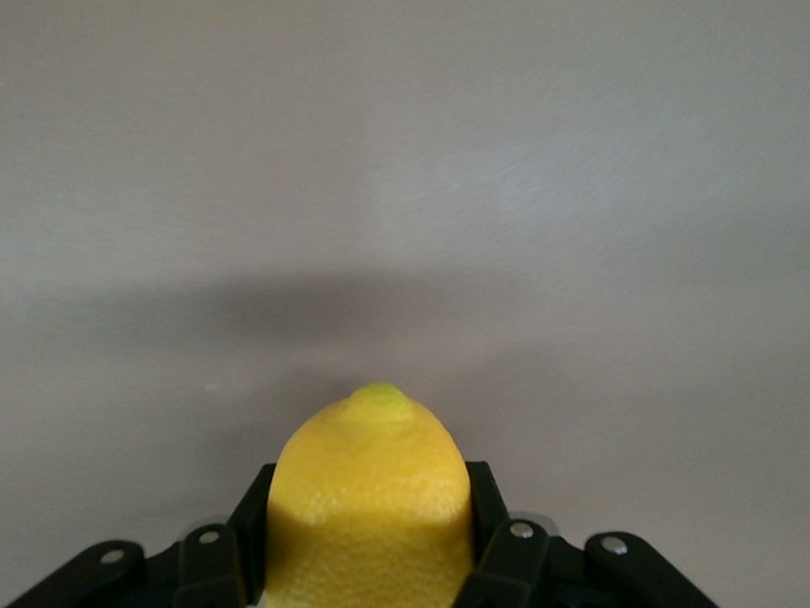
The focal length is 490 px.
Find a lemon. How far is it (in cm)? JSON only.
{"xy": [370, 506], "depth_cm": 12.5}
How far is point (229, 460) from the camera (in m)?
0.22
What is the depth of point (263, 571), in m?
0.13
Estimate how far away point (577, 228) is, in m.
0.21
